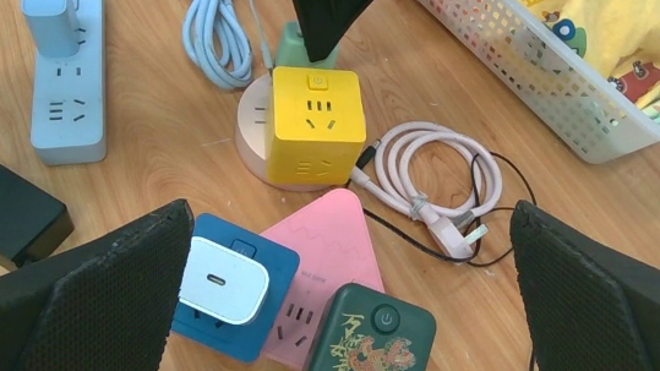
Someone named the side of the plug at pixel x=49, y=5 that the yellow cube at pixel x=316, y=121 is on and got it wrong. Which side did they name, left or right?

left

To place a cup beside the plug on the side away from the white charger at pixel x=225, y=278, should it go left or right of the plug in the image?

left

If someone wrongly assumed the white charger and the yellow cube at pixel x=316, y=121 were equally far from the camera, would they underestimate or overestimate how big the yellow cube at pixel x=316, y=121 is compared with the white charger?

underestimate

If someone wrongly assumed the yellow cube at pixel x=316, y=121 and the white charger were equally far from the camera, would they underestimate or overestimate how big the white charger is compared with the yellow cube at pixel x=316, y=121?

overestimate

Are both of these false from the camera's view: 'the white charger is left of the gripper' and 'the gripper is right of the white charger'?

no

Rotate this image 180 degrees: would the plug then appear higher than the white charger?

no

